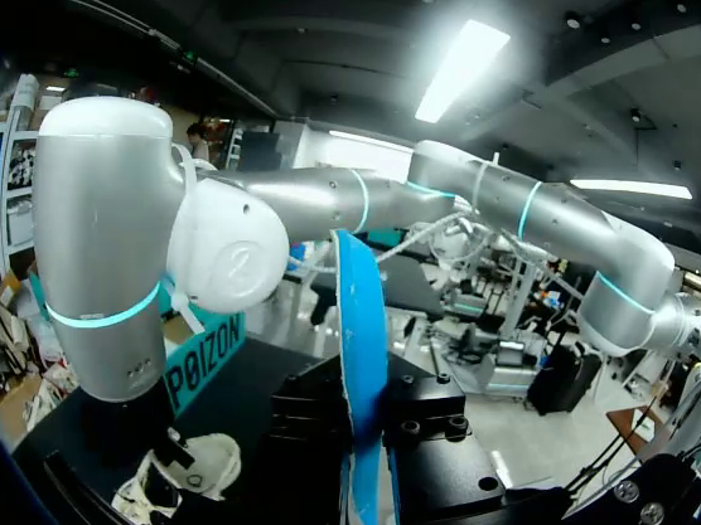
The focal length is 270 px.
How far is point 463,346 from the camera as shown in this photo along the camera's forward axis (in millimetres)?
2140

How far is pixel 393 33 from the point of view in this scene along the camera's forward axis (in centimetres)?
199.0

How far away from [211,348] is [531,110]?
11.667ft

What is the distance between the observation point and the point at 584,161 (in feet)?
8.801

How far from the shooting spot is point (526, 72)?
1597 mm

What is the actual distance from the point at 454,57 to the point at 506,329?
221.0 cm

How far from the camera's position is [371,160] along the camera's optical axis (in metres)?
5.052

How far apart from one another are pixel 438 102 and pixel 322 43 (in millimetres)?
1677

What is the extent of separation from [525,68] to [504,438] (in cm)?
306.0

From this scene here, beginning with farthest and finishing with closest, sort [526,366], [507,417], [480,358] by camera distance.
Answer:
[480,358], [526,366], [507,417]

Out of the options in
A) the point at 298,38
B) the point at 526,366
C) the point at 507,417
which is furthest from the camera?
the point at 298,38

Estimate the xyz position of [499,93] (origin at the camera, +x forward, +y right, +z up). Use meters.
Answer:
(2.206, 1.653, 1.914)

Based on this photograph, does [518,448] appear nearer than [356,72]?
Yes

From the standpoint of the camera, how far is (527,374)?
62.63 inches

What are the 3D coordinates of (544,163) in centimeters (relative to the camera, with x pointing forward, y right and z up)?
(363.2, 347.0, 180.6)

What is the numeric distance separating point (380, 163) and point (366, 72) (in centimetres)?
211.3

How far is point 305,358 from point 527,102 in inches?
125.79

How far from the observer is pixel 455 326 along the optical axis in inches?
115.65

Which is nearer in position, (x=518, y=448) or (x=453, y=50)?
(x=518, y=448)

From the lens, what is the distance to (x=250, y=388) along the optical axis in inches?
22.00

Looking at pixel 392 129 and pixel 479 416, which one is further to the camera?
pixel 392 129

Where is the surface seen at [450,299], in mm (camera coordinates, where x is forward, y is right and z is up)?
(3057, 1212, -449)

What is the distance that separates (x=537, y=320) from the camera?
76.11 inches
